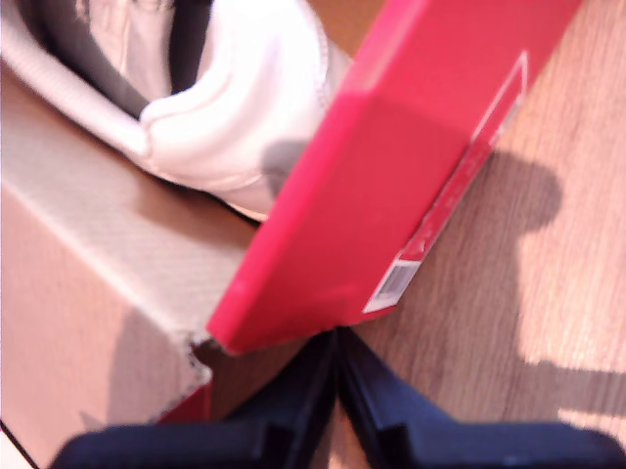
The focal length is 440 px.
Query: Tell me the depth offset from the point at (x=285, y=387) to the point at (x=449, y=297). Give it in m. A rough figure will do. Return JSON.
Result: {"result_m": 0.08}
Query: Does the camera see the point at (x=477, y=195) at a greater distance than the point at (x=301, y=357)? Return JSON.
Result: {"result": true}
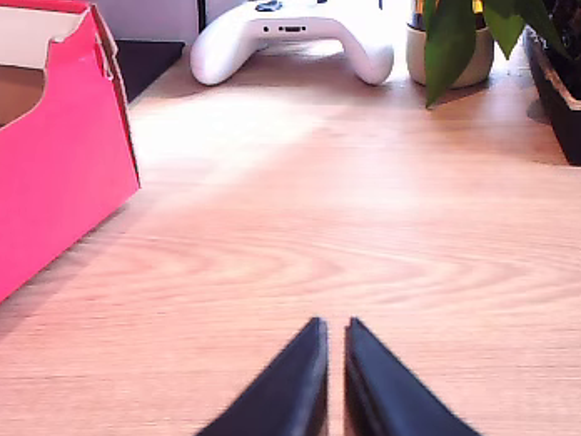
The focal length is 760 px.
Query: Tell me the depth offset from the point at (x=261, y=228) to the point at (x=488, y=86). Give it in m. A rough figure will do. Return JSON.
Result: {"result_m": 0.13}
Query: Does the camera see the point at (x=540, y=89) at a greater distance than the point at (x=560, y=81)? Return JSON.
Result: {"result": true}
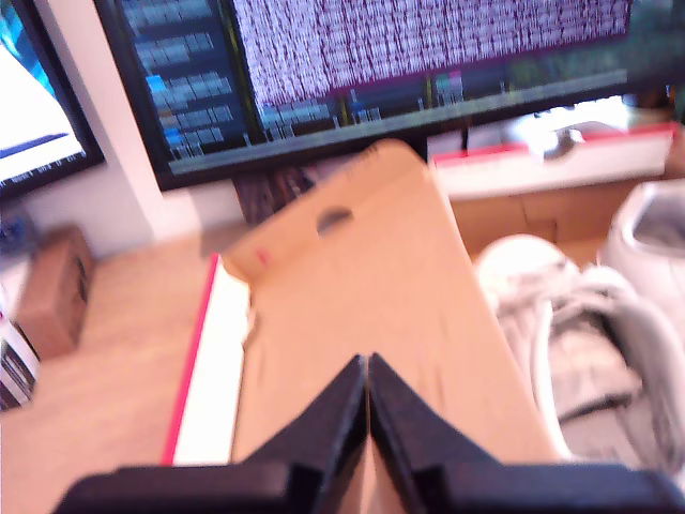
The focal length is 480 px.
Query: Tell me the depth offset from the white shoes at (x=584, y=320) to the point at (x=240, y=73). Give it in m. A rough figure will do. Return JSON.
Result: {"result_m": 0.10}
